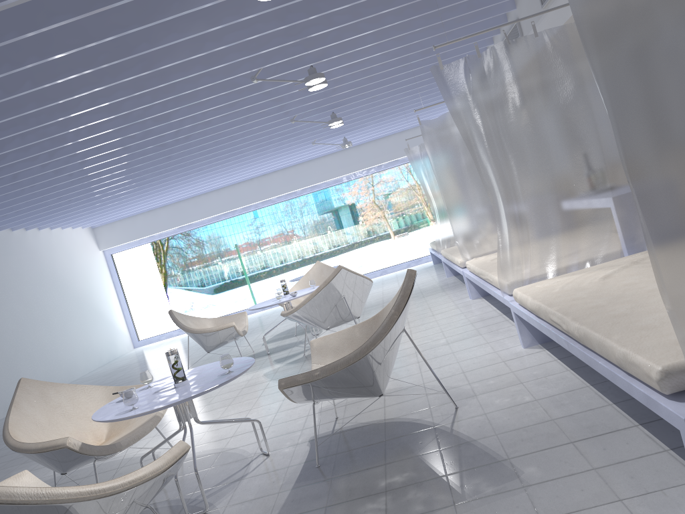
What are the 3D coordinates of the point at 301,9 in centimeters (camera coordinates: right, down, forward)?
(-27, -164, 393)

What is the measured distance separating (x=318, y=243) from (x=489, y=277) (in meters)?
8.53

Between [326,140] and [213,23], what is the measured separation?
234 inches

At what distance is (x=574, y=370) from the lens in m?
3.08

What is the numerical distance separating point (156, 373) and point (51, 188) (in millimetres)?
2555

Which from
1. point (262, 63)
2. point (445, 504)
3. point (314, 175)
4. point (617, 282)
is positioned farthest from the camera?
point (314, 175)

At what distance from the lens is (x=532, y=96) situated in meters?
3.65

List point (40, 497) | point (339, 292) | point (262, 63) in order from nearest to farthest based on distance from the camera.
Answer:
1. point (40, 497)
2. point (262, 63)
3. point (339, 292)

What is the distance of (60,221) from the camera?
956cm

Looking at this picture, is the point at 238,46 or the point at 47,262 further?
the point at 47,262

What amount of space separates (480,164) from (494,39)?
2980 mm

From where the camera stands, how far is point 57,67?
12.2ft

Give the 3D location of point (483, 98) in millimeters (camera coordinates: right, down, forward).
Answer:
(881, -990, 3712)

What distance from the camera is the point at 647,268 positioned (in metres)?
3.04

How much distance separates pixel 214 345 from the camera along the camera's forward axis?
20.3 feet

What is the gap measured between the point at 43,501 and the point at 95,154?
476 cm

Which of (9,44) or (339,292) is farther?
(339,292)

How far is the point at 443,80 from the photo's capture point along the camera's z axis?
3.73m

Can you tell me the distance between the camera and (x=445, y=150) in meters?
5.90

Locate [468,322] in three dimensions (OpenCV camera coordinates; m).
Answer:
(1.05, 0.55, 4.95)

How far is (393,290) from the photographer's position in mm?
8486

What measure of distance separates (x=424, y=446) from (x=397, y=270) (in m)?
8.52

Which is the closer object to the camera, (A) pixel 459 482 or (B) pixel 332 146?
(A) pixel 459 482
